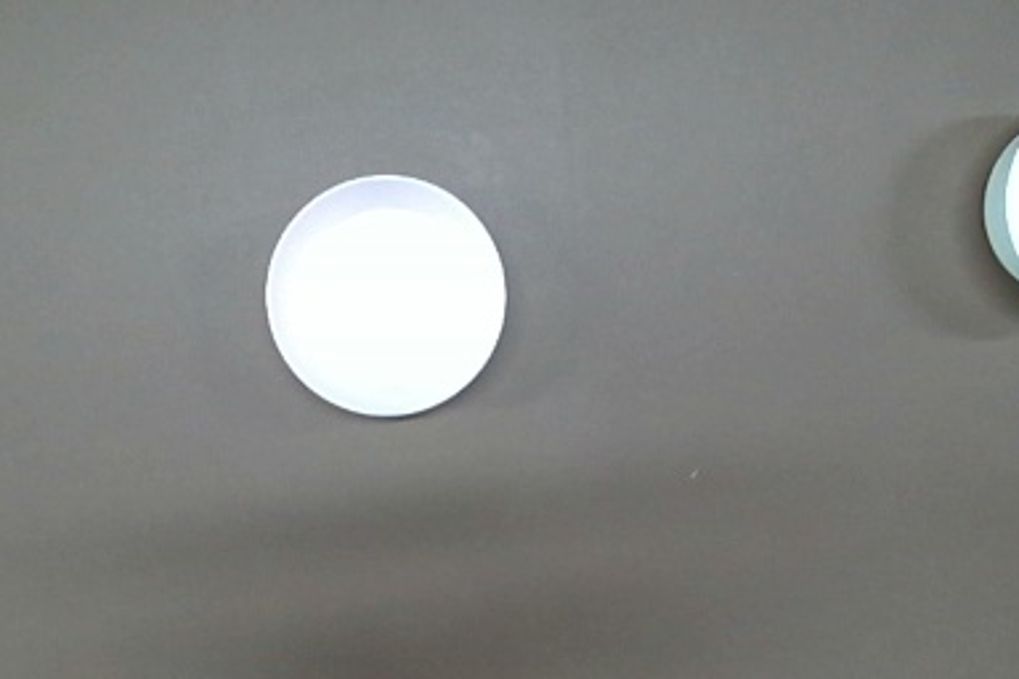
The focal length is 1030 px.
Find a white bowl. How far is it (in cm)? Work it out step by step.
Pixel: (386, 290)
Endpoints: (266, 295), (505, 295)
Size in the image = 505 - 266 = 239 px
Physical size: about 12.5 cm
Depth = focal length * physical size / size in the image = 1030 * 12.5 / 239 = 53.9 cm
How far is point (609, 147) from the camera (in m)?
0.543
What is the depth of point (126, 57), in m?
0.540
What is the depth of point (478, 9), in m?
0.537
